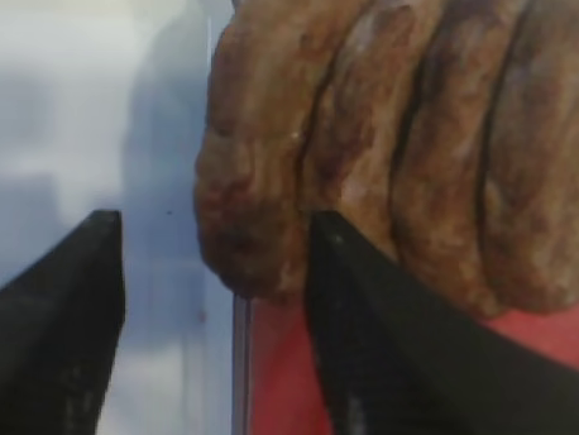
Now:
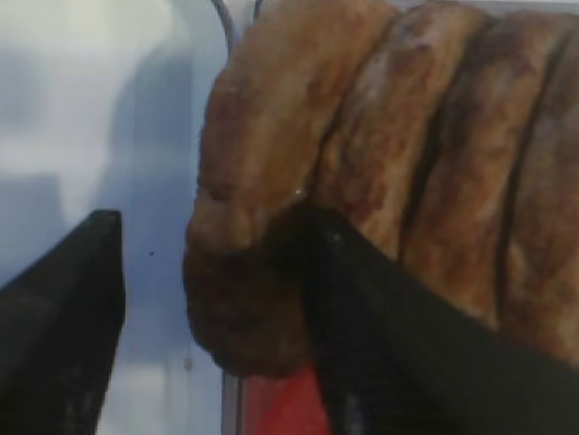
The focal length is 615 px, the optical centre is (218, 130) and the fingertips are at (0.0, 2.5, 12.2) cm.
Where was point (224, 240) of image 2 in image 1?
[227, 169]
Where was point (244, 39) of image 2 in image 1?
[246, 0]
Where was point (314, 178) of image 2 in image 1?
[310, 125]
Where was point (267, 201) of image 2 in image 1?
[264, 135]
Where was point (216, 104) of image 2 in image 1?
[222, 52]
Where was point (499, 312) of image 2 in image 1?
[480, 247]
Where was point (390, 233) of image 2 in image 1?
[380, 171]
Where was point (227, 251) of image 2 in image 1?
[230, 178]
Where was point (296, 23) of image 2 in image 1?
out of view
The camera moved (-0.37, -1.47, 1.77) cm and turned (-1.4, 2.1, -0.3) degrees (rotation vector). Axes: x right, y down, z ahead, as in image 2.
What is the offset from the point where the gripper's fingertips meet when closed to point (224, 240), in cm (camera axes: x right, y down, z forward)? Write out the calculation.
Match in image 1: (227, 169)
Lens distortion: small
Without the rotation = (227, 169) rotated by (1.4, -2.1, 0.3) degrees = (204, 154)
Parallax in y = 154 − 240 = -86 px
Pixels from centre = 154 − 130 = 24 px
Depth = (focal length × move down − pixels from centre × move ahead) / parallax = (615 × (-1.47) − 24 × 1.77) / (-86) = (-904.05 − 42.48) / (-86) = -946.53 / (-86) = 11.0 cm
Right of the camera = (x − centre x) × depth / focal length = (224 − 218) × 11.0 / 615 = 0.1 cm
Down from the camera = (y − centre y) × depth / focal length = (240 − 130) × 11.0 / 615 = 2.0 cm
From the fingertips = (right, down, depth) − fingertips = (0.1, 2.0, 11.0) − (0.0, 2.5, 12.2) = (0.1, -0.5, -1.2) cm
Between the fingers? yes
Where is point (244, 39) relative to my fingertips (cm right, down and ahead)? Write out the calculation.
Match in image 1: (246, 0)
Lens distortion: small
Without the rotation = (246, 0) rotated by (1.4, -2.1, 0.3) degrees = (224, -16)
Parallax in y = -16 − 39 = -55 px
Pixels from centre = -16 − 130 = -146 px
Depth = (focal length × move down − pixels from centre × move ahead) / parallax = (615 × (-1.47) − (-146) × 1.77) / (-55) = (-904.05 − (-258.42)) / (-55) = -645.63 / (-55) = 11.7 cm
Right of the camera = (x − centre x) × depth / focal length = (244 − 218) × 11.7 / 615 = 0.5 cm
Down from the camera = (y − centre y) × depth / focal length = (39 − 130) × 11.7 / 615 = -1.7 cm
From the fingertips = (right, down, depth) − fingertips = (0.5, -1.7, 11.7) − (0.0, 2.5, 12.2) = (0.5, -4.2, -0.5) cm
Between the fingers? no
